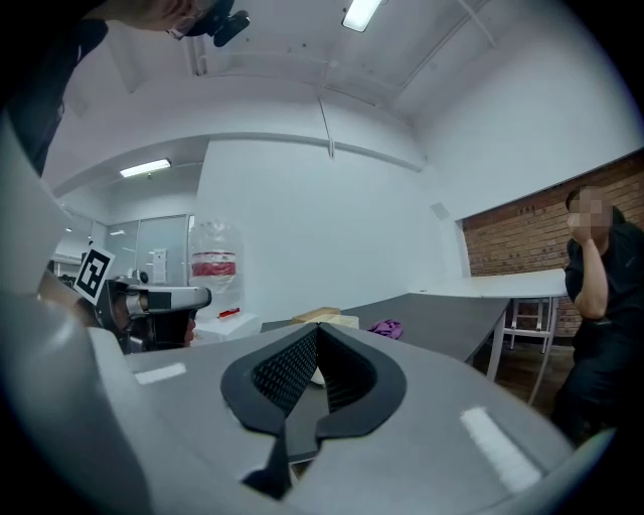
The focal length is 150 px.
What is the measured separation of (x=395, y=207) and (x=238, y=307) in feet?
4.819

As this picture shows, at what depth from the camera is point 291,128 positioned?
1067 mm

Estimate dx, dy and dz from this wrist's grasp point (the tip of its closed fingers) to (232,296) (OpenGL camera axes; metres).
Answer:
(-0.400, -0.141, -0.514)

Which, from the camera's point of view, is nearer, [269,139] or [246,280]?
[246,280]

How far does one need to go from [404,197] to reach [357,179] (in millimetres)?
555

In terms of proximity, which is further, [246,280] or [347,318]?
[246,280]

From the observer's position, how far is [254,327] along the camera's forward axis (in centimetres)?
69.8

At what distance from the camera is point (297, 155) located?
110.0 cm

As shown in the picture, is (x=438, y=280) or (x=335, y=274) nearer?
(x=335, y=274)

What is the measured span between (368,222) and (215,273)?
1098mm

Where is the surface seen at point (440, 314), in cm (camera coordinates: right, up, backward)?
(58.4, -30.2, -61.5)

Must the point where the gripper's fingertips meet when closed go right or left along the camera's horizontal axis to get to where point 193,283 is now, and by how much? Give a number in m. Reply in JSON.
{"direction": "left", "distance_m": 0.577}

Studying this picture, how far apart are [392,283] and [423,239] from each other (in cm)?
62.8

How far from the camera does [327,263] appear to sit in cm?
103.9

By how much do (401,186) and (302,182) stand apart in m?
1.063

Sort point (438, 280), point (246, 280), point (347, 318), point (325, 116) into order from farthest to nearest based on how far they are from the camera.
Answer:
point (438, 280) > point (325, 116) > point (246, 280) > point (347, 318)

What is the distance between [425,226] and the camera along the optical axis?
1439mm

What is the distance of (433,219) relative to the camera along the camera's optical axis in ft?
4.967

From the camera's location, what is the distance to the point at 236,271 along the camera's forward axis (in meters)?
0.656

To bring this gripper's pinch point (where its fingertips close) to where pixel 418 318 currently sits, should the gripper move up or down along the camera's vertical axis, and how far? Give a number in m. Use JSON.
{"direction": "down", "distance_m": 0.265}

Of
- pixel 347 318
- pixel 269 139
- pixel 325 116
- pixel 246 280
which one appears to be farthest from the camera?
pixel 325 116

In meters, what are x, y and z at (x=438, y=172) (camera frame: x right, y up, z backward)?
(1.446, 1.016, -1.497)

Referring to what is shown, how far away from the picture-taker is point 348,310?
99.6cm

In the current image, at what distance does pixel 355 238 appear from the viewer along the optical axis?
1139mm

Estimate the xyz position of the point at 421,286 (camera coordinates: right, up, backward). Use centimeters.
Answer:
(94.3, -31.2, -129.2)

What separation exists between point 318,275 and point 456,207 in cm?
171.9

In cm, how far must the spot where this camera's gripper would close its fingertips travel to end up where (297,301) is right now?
88.2
